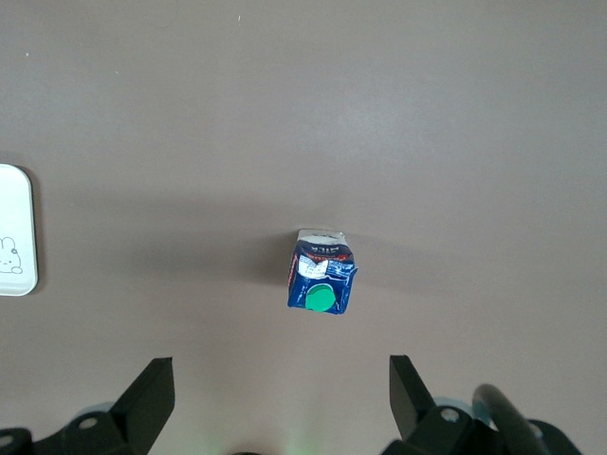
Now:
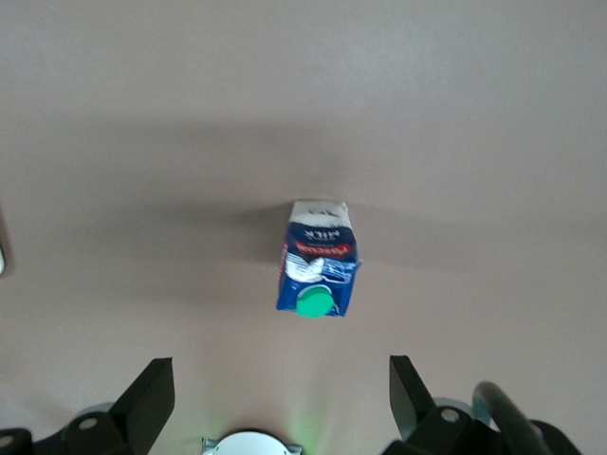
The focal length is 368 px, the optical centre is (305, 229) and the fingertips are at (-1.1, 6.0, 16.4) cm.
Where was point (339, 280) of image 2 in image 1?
[340, 278]
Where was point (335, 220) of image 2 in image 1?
[335, 240]
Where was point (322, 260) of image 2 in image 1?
[327, 261]
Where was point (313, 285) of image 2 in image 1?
[319, 283]
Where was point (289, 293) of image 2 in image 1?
[299, 290]
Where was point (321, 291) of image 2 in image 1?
[326, 288]
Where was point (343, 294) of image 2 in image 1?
[343, 291]
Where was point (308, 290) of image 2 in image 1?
[315, 287]
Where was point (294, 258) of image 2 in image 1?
[305, 259]
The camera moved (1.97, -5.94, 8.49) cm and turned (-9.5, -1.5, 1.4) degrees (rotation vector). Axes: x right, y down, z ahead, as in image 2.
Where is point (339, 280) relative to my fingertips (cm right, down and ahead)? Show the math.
Match in image 1: (340, 278)
Lens distortion: small
Corrected for the turn = (340, 278) rotated by (9.5, 1.5, -1.4) degrees = (350, 216)
Parallax in y = 216 - 280 = -64 px
Pixels from centre = 216 - 229 = -13 px
Depth = (focal length * move down - pixels from centre * move ahead) / parallax = (368 * (-5.94) - (-13) * 8.49) / (-64) = (-2185.92 - (-110.37)) / (-64) = -2075.55 / (-64) = 32.4 cm
Right of the camera = (x - centre x) * depth / focal length = (339 - 305) * 32.4 / 368 = 3.0 cm
Down from the camera = (y - centre y) * depth / focal length = (280 - 229) * 32.4 / 368 = 4.5 cm
Offset = (right, down, depth) - fingertips = (3.0, 4.5, 32.4) - (-1.1, 6.0, 16.4) = (4.1, -1.5, 16.0) cm
Between the fingers? no
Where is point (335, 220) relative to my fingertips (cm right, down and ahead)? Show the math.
Match in image 1: (335, 240)
Lens distortion: small
Corrected for the turn = (335, 240) rotated by (9.5, 1.5, -1.4) degrees = (345, 178)
Parallax in y = 178 - 220 = -42 px
Pixels from centre = 178 - 229 = -51 px
Depth = (focal length * move down - pixels from centre * move ahead) / parallax = (368 * (-5.94) - (-51) * 8.49) / (-42) = (-2185.92 - (-432.99)) / (-42) = -1752.93 / (-42) = 41.7 cm
Right of the camera = (x - centre x) * depth / focal length = (335 - 305) * 41.7 / 368 = 3.4 cm
Down from the camera = (y - centre y) * depth / focal length = (220 - 229) * 41.7 / 368 = -1.0 cm
Offset = (right, down, depth) - fingertips = (3.4, -1.0, 41.7) - (-1.1, 6.0, 16.4) = (4.5, -7.0, 25.3) cm
Between the fingers? no
